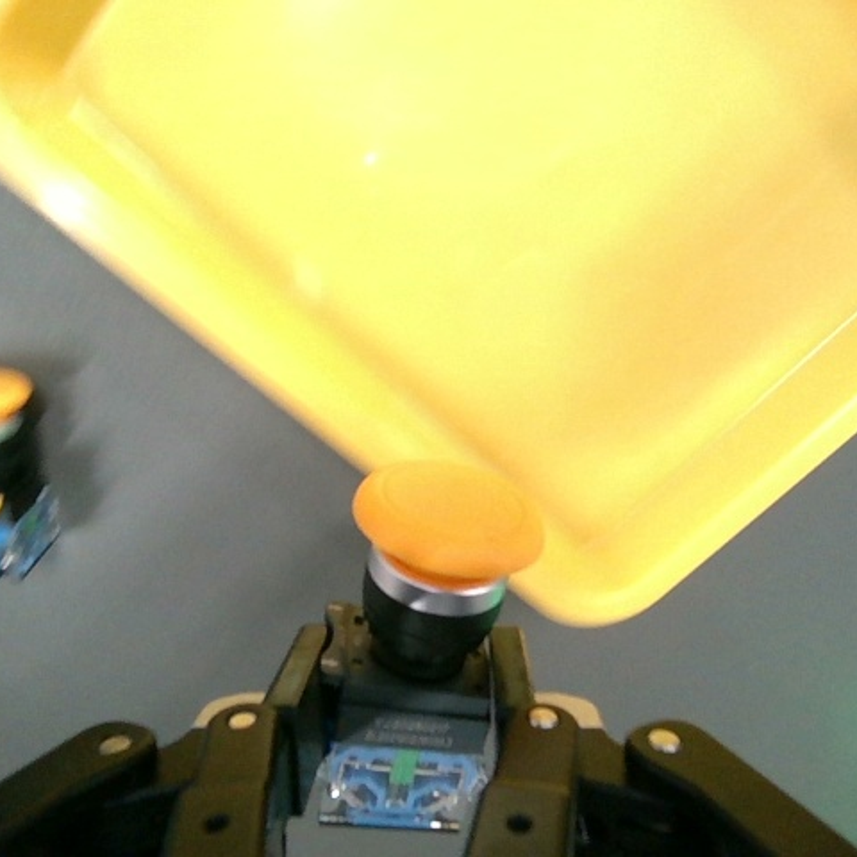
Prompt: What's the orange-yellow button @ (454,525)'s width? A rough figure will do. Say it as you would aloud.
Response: four centimetres

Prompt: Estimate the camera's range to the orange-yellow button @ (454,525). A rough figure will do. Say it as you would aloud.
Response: fourteen centimetres

